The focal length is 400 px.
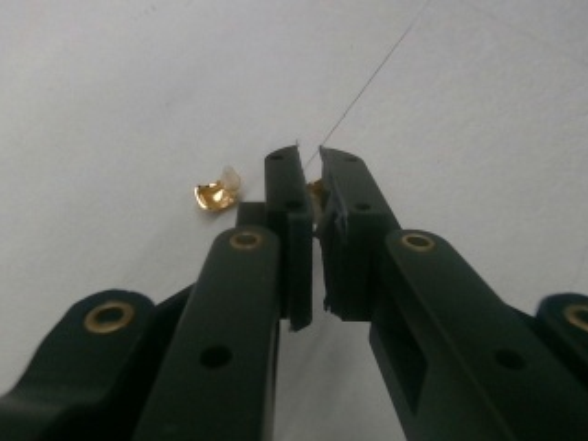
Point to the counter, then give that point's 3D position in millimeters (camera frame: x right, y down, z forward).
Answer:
(32, 111), at (-92, -38, 136)

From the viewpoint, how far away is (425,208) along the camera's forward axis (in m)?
0.13

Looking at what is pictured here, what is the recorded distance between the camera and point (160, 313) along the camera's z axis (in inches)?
2.68

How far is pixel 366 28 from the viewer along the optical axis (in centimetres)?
16.1

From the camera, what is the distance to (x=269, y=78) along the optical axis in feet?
0.49

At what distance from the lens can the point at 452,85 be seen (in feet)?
0.50

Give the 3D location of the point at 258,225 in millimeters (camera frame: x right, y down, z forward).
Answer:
(-8, 1, 93)

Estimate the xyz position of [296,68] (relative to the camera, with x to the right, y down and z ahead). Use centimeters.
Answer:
(0.1, -5.7, 15.1)

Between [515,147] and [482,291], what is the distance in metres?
0.10

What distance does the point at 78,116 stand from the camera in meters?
0.14

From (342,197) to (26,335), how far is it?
0.317ft

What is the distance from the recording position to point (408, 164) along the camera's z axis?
14.0 cm

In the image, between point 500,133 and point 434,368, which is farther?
point 500,133

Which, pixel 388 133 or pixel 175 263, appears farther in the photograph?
pixel 388 133

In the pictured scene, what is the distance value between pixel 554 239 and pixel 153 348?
13.0 cm

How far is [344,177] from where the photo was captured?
0.10 meters

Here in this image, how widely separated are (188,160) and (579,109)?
14.8cm

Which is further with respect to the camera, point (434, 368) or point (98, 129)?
point (98, 129)
